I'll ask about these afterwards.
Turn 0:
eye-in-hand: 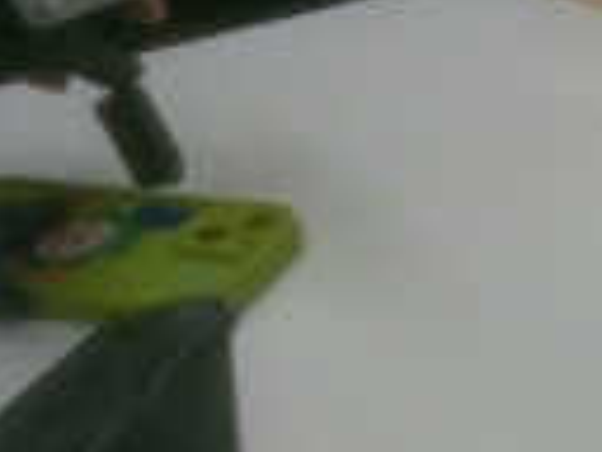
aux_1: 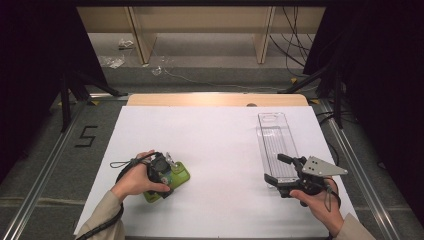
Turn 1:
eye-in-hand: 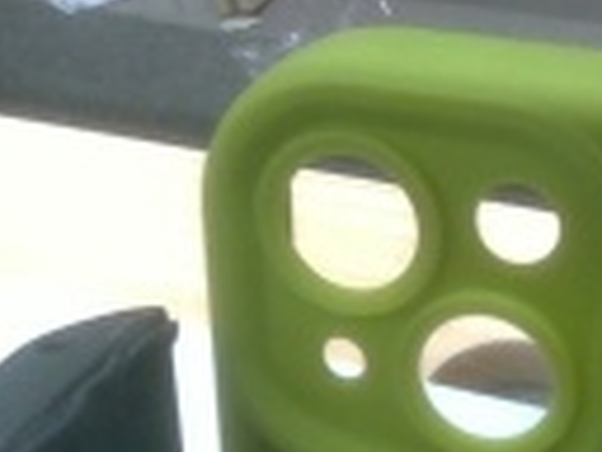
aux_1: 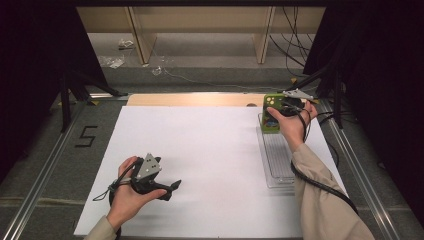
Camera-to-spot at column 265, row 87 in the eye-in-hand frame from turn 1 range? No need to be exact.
~91 millimetres.
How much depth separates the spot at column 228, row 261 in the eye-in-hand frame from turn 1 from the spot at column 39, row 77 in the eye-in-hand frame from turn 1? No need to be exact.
~1655 millimetres.
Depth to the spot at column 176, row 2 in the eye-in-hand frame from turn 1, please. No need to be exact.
~1873 millimetres.
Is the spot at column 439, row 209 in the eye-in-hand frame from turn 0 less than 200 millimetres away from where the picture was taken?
No.
